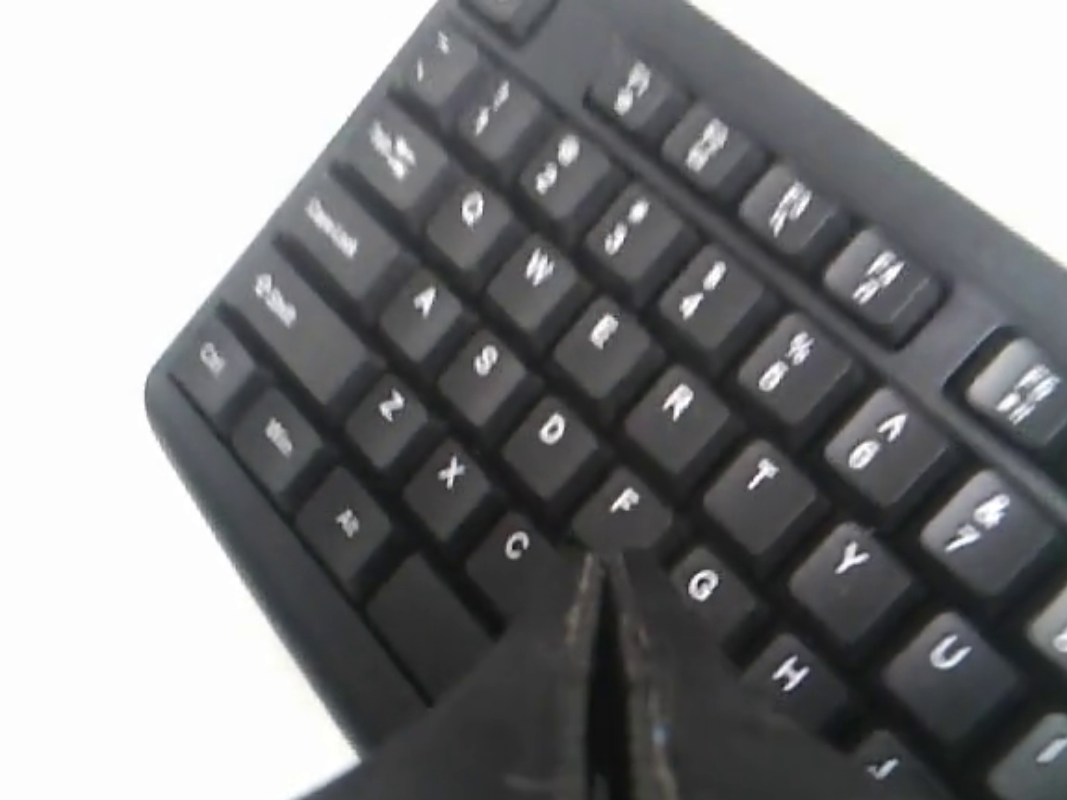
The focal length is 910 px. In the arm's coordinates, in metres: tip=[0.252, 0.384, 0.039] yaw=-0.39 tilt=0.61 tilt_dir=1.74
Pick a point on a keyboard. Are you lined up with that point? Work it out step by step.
Keyboard: at (600, 292)
Spot straight below the gripper: (668, 641)
Offset right in the image ≈ -0.014 m
Offset up in the image ≈ 0.061 m
Image right, in the arm's axes = (cos(yaw), sin(yaw)) = (cos(-0.39), sin(-0.39)) = (0.925, -0.380)
Image up, in the arm's axes = (-sin(yaw), cos(yaw)) = (0.380, 0.925)
Move = offset right × image right + offset up × image up = -0.014 × (0.925, -0.380) + 0.061 × (0.380, 0.925) = (0.010, 0.062) m
New position = tip + move = (0.252, 0.384) + (0.010, 0.062) = (0.262, 0.446) m
Distance to move = √(0.010² + 0.062²) = 0.063 m
Lined up (within 0.02 m)? 0.063 ≥ 0.02, so no
